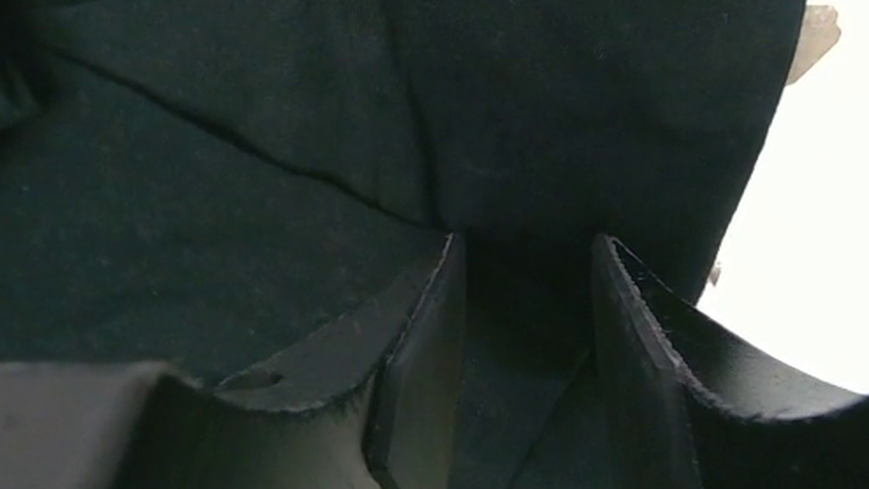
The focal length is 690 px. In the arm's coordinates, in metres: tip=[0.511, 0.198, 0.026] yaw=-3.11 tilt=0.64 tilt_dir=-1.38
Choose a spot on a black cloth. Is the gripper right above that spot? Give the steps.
Black cloth: at (317, 2)
Spot straight below the gripper: (526, 249)
Offset right in the image ≈ -0.041 m
Offset up in the image ≈ 0.052 m
Image right, in the arm's axes = (cos(yaw), sin(yaw)) = (cos(-3.11), sin(-3.11)) = (-1.000, -0.032)
Image up, in the arm's axes = (-sin(yaw), cos(yaw)) = (0.032, -1.000)
Move = offset right · image right + offset up · image up = -0.041 · (-1.000, -0.032) + 0.052 · (0.032, -1.000) = (0.043, -0.051) m
Goal = tip + move = (0.511, 0.198) + (0.043, -0.051) = (0.554, 0.147) m
Distance to move = √(0.043² + (-0.051)²) = 0.067 m
Lined up (within 0.02 m)? 0.067 ≥ 0.02, so no
